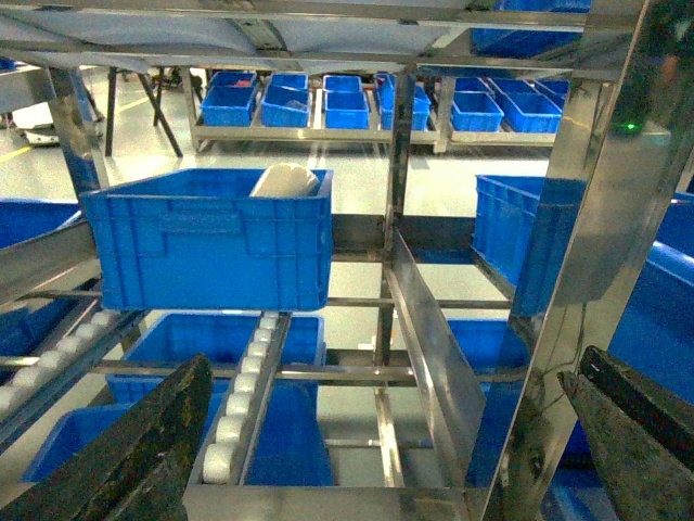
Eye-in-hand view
Compute the depth of the blue crate at pixel (x=207, y=233) in camera coordinates. Answer in inches.
22.3 inches or so.
Compute the depth of the point at (x=672, y=181) in camera coordinates. Answer in inches.
6.3 inches or so.
Compute the depth of the point at (x=77, y=477) in camera coordinates. Answer in inches.
2.6 inches or so.
Compute the depth of the point at (x=36, y=34) in camera coordinates. Answer in inches.
20.5 inches or so.
Compute the depth of the point at (x=508, y=70) in camera coordinates. Answer in inches.
30.2 inches or so.
Compute the depth of the point at (x=27, y=494) in camera coordinates. Answer in inches.
2.5 inches or so.
Give me the range from the camera to the point at (x=633, y=78). Answer in inches.
That's 6.2 inches.
